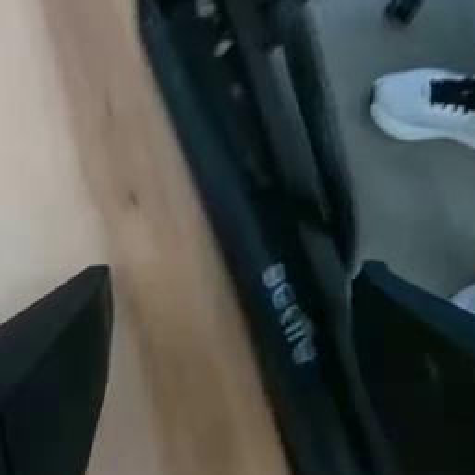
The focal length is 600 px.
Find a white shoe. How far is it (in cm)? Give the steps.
Location: (422, 98)
Endpoints: (444, 137), (455, 74)
Span in pixels = sqrt((455 - 444)**2 + (137 - 74)**2) = 64 px
True span ~ 10.3 cm
Distance = focal length * true span / span in pixels = 600 * 10.3 / 64 = 96.6 cm
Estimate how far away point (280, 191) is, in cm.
11.6
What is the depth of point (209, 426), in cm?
10.9
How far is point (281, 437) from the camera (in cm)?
11.0
